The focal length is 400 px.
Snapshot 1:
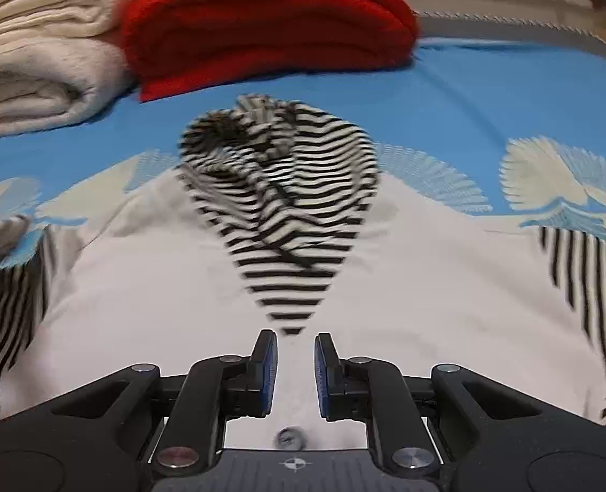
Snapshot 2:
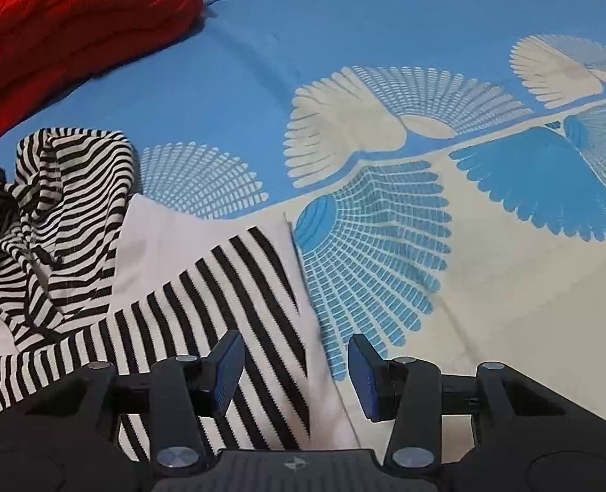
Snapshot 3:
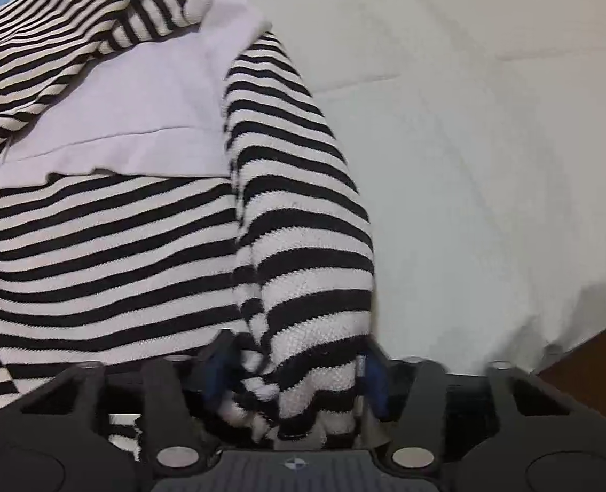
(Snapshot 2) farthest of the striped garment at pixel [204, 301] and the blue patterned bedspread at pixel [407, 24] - The blue patterned bedspread
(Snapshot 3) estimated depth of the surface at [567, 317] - 0.18 metres
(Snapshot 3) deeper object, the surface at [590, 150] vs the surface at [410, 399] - The surface at [590, 150]
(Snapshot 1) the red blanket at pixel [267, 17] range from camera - 0.63 metres
